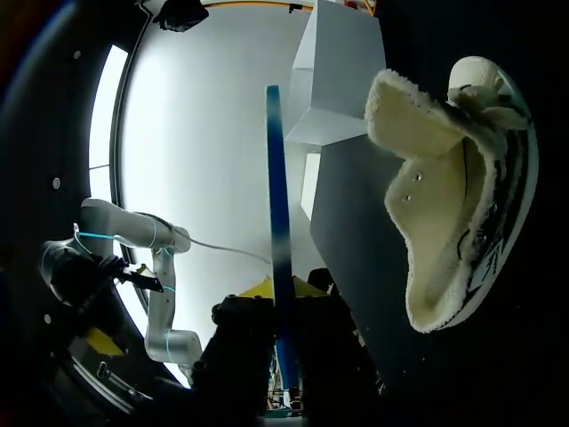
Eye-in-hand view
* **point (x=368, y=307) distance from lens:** 28 centimetres
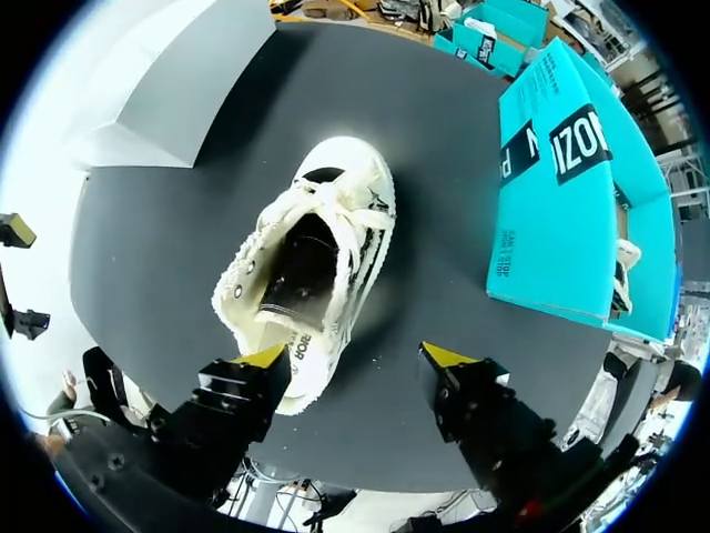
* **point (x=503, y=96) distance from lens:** 21 centimetres
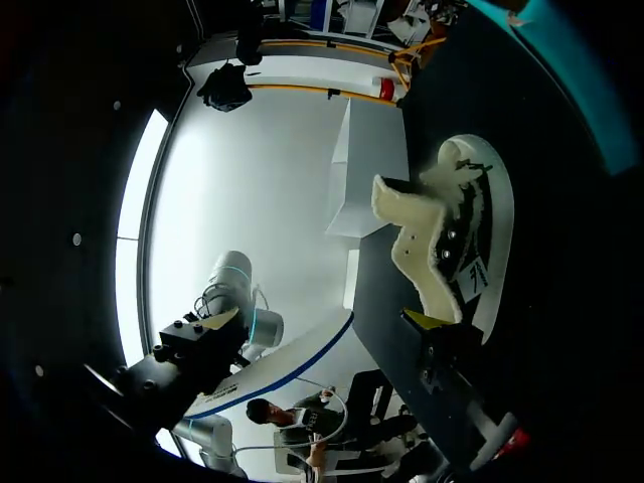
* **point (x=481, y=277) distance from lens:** 15 centimetres
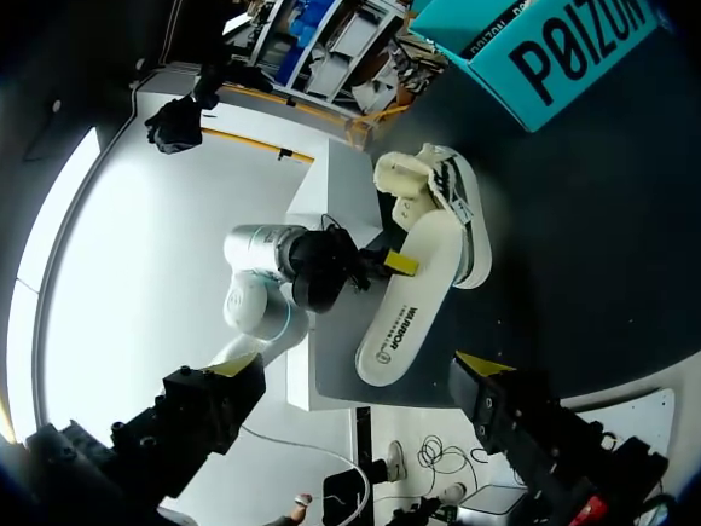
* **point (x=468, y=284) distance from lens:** 32 centimetres
